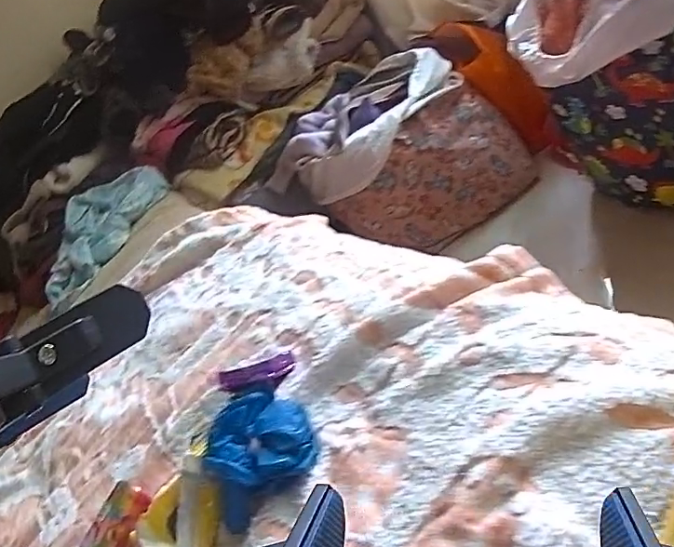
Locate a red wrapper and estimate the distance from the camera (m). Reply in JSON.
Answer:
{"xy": [99, 544], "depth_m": 0.322}

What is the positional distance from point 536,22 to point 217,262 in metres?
0.78

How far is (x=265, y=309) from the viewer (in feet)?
1.58

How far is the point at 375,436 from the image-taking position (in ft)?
1.01

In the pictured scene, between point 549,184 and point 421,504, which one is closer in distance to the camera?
point 421,504

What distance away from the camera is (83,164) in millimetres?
1640

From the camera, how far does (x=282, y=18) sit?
1641mm

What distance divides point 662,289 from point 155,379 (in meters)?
0.87

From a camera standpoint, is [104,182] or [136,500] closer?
[136,500]

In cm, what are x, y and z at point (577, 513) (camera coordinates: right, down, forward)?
(9.6, 9.7, 20.3)

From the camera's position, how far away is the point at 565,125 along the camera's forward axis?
3.678 ft

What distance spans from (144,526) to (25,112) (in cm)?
185.6

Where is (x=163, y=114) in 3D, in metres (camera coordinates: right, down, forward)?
(-0.552, -0.494, 1.673)

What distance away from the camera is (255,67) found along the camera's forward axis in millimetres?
1674

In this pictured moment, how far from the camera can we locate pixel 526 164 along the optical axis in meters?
1.46

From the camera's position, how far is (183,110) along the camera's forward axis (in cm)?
168.7

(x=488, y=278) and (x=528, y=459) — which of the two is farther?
(x=488, y=278)

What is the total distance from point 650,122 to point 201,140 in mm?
1249
